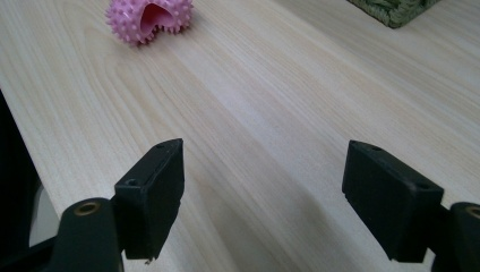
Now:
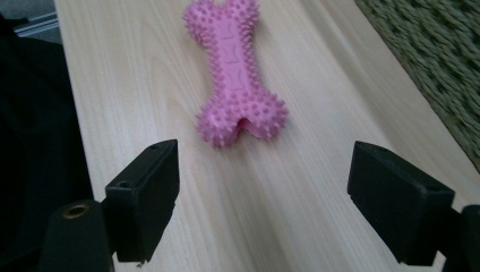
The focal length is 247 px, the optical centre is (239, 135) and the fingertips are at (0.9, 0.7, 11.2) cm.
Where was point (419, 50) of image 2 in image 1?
out of view
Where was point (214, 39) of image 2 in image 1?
out of view
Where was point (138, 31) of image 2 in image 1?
out of view
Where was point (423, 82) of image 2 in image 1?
out of view
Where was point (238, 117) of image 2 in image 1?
[144, 1]
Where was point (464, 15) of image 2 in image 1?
out of view
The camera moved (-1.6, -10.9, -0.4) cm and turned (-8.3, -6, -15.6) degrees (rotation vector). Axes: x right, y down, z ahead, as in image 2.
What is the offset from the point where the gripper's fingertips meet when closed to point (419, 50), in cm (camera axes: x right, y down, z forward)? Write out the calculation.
Match in image 1: out of view, so can't triangulate
Estimated depth ~ 17.1 cm
Right of the camera ~ 12.6 cm
Down from the camera ~ -6.0 cm
Offset = (right, down, depth) - fingertips = (12.6, -6.0, 17.1) - (0.9, 0.7, 11.2) = (11.7, -6.7, 5.9) cm
If I closed now, would that point be between the fingertips? no
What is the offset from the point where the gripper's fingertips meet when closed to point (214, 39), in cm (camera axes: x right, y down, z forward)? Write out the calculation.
Match in image 1: out of view, so can't triangulate
Estimated depth ~ 17.2 cm
Right of the camera = (x - centre x) * depth / focal length = (214 - 239) * 17.2 / 247 = -1.7 cm
Down from the camera = (y - centre y) * depth / focal length = (39 - 135) * 17.2 / 247 = -6.7 cm
Offset = (right, down, depth) - fingertips = (-1.7, -6.7, 17.2) - (0.9, 0.7, 11.2) = (-2.6, -7.4, 6.0) cm
If I closed now, would that point be between the fingertips? no
